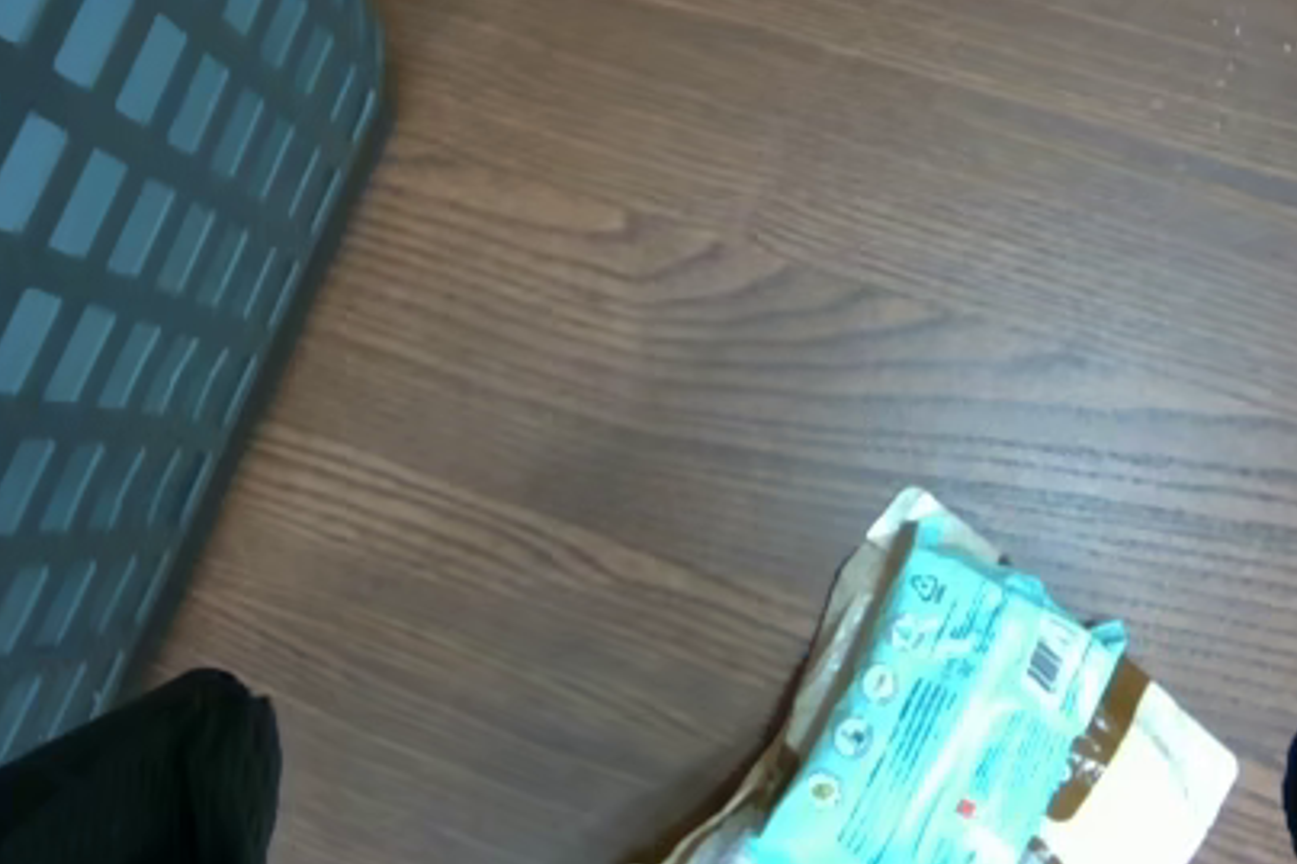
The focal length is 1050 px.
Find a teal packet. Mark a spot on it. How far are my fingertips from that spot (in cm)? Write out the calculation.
Where the fingertips would meet: pixel (751, 735), depth ≈ 9.5 cm
Teal packet: pixel (903, 823), depth ≈ 33.0 cm
Ahead = object depth - fingertip depth = 33.0 - 9.5 = 23.5 cm
Right of the fingertips ≈ 4.6 cm
Down from the fingertips ≈ 11.1 cm
Total distance = √(ahead² + right² + down²) = √(23.5² + 4.6² + 11.1²) = 26.4 cm
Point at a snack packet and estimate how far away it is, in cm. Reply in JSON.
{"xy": [990, 782], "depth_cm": 33.2}
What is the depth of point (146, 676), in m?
0.40
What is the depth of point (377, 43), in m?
0.38
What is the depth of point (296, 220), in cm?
35.2
